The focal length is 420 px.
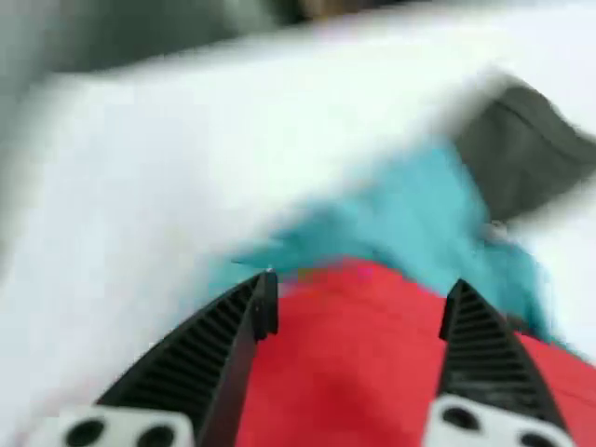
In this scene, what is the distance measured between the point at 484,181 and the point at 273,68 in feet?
0.623

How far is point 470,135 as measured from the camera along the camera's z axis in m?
0.270

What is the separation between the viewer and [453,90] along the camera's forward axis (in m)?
0.285

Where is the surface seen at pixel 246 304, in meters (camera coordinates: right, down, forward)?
(-0.014, 0.022, 0.115)

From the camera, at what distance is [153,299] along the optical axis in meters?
0.314

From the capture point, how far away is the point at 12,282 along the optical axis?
365 mm

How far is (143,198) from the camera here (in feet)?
1.136

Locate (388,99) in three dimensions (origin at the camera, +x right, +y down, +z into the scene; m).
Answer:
(0.065, -0.089, 0.300)

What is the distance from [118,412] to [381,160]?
0.242 meters

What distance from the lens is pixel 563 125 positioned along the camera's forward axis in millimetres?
252

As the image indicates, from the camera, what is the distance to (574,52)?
0.267 meters

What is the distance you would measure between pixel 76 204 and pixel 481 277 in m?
0.328

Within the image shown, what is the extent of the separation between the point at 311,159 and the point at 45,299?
24.7 cm

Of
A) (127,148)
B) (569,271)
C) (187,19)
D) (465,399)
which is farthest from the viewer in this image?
(187,19)

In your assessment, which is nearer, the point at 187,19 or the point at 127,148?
the point at 127,148

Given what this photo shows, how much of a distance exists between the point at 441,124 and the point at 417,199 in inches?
2.37

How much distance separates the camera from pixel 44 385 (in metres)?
0.324

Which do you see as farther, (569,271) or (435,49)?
(435,49)

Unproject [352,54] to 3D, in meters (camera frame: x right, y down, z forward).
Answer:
(0.042, -0.130, 0.324)

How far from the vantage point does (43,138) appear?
41.4cm

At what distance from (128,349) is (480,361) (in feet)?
0.916

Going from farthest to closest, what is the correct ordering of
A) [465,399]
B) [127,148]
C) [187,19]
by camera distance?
[187,19] > [127,148] > [465,399]

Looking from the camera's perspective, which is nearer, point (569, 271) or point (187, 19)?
point (569, 271)
